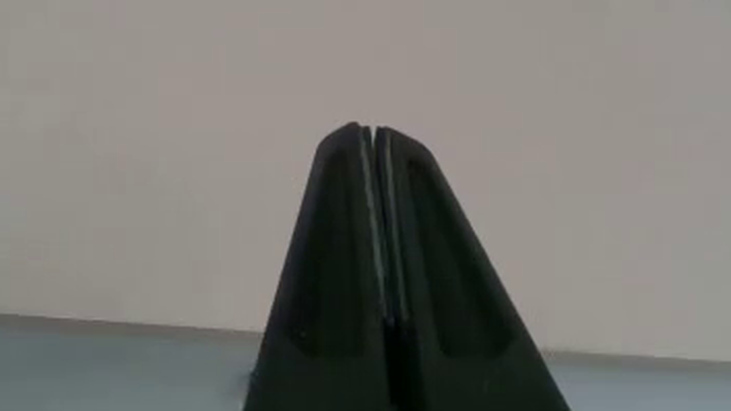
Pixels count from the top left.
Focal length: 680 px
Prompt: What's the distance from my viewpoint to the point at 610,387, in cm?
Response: I'd say 35 cm.

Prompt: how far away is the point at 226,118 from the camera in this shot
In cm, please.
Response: Its depth is about 38 cm.

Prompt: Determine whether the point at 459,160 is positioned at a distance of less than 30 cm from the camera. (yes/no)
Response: No.

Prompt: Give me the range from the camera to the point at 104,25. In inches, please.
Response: It's about 16 in away.

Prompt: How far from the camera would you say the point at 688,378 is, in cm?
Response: 34 cm from the camera.

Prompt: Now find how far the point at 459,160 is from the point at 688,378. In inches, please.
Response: Just about 6 in.

